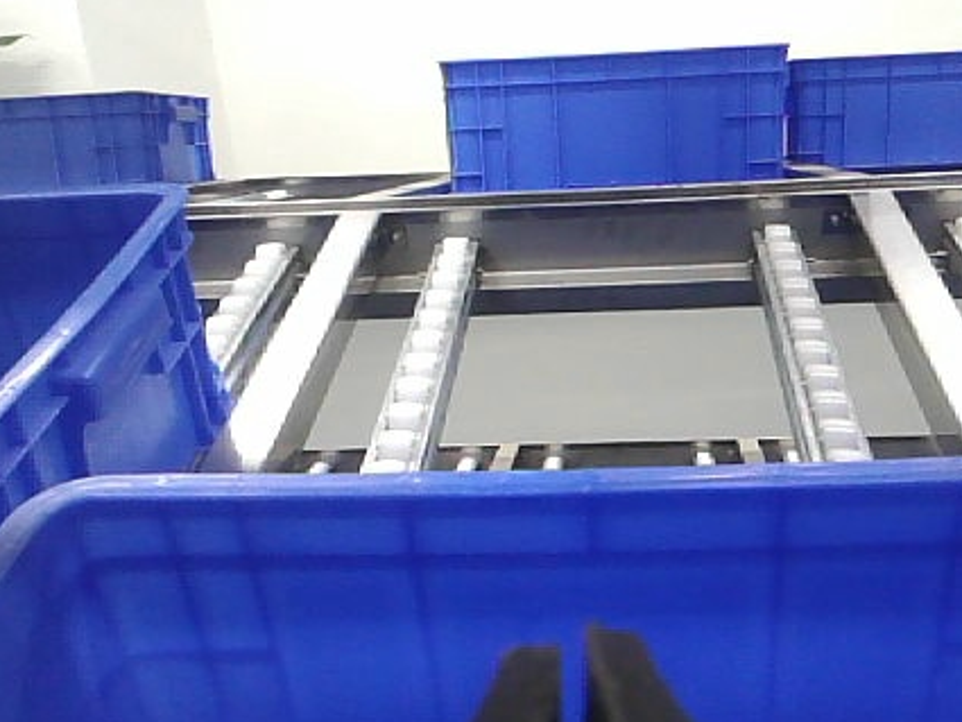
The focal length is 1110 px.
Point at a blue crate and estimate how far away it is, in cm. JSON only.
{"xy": [643, 116], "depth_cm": 140.2}
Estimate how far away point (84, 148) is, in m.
1.738
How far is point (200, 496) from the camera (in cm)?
41.9
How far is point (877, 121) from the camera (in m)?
1.718
